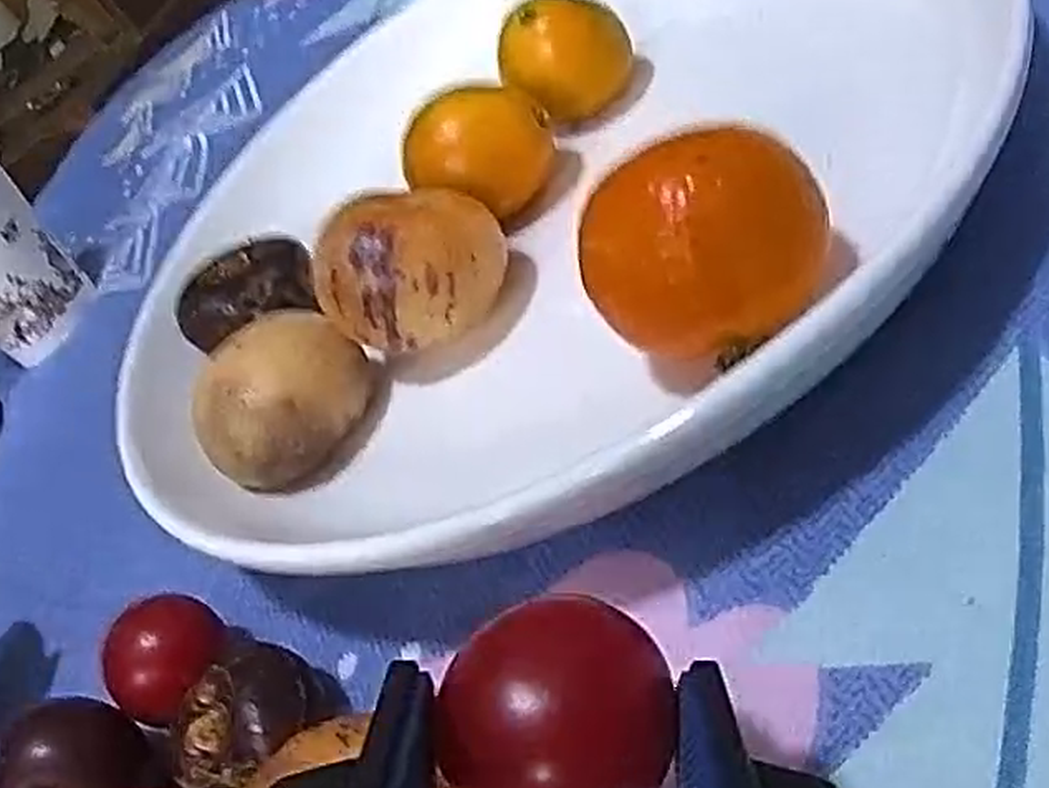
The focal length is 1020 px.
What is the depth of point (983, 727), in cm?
13.7
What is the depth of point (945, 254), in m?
0.193
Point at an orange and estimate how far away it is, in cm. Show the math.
Position in the image: (702, 244)
Edge pixels: (603, 319), (806, 167)
Size in the image = sqrt((806 - 603)^2 + (319 - 167)^2) = 254 px
Physical size ≈ 4.4 cm
Distance from the camera = focal length * physical size / size in the image = 1020 * 4.4 / 254 = 17.7 cm
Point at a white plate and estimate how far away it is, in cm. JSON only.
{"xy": [841, 5], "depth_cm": 24.6}
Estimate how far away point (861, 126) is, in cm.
21.7
